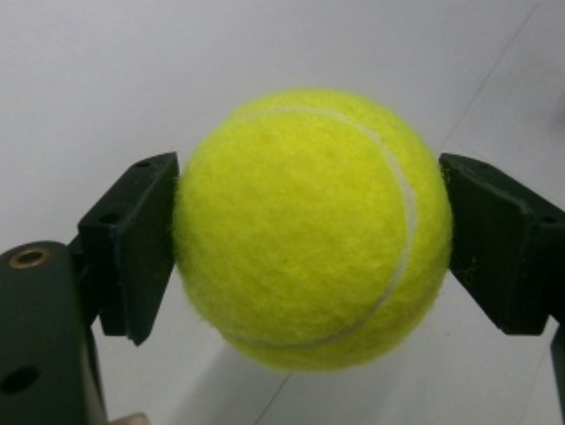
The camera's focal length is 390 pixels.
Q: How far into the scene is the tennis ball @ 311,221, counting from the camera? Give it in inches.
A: It's 3.1 inches away.
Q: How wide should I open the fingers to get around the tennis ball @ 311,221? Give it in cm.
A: I'd say 6.5 centimetres.
